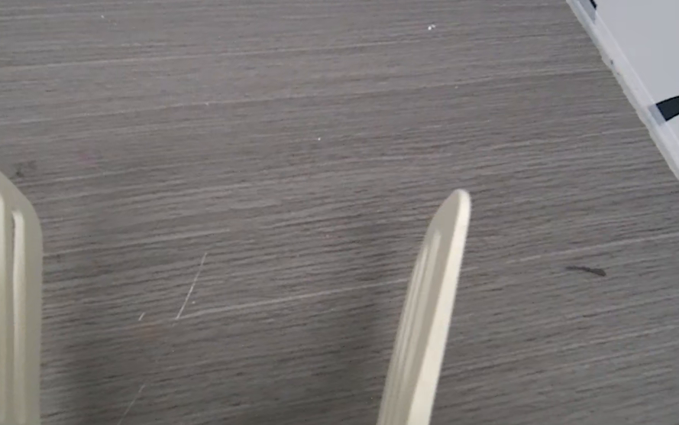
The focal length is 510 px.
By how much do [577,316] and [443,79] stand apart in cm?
13.0

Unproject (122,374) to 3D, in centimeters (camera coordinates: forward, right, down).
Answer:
(16.9, -7.6, 5.3)

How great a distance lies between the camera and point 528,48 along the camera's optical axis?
0.308 metres

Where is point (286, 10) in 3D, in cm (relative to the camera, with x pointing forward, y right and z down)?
(28.9, -3.1, -10.1)

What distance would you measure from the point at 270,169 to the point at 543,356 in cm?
13.3

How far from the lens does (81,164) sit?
0.690 feet

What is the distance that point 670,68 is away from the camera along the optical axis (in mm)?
358

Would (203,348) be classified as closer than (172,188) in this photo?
Yes

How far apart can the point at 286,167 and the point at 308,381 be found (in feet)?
0.299

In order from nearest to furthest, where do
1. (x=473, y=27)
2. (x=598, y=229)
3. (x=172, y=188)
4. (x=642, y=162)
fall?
(x=172, y=188) < (x=598, y=229) < (x=642, y=162) < (x=473, y=27)

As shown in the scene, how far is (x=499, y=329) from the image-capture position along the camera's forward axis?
207 mm

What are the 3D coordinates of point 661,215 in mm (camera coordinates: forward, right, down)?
(256, 150, 3)

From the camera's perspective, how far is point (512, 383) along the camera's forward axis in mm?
196

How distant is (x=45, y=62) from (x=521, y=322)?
23.7 cm

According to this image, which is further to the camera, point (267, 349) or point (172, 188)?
point (172, 188)

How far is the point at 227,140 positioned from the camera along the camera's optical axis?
232 mm

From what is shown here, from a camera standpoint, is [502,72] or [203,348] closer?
[203,348]

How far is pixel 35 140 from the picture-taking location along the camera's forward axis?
0.213 meters

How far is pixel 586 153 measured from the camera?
0.270 meters

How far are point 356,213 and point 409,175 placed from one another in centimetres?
3.4

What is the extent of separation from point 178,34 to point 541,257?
0.201 metres

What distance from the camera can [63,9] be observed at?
0.848 feet

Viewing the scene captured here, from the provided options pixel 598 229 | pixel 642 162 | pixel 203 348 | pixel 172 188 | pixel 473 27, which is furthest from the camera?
pixel 473 27
